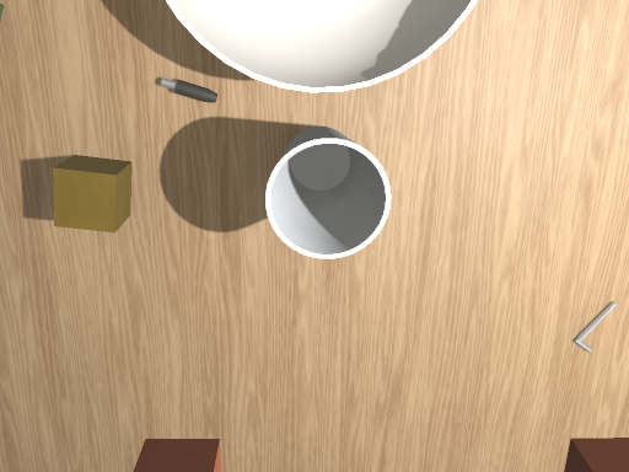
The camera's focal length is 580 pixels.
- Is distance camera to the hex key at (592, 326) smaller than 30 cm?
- no
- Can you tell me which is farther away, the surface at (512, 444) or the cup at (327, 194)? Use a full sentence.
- Checking the surface at (512, 444) against the cup at (327, 194), the farther from the camera turns out to be the surface at (512, 444).
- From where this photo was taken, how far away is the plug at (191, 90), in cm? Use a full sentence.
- The plug at (191, 90) appears at a camera distance of 39.2 cm.
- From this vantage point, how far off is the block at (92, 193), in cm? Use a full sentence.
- The block at (92, 193) appears at a camera distance of 38.2 cm.
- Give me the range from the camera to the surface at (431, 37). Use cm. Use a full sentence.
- From where the picture was taken, the surface at (431, 37) is about 33.6 cm away.
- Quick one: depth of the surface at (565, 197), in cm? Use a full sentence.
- The image puts the surface at (565, 197) at a depth of 43.7 cm.
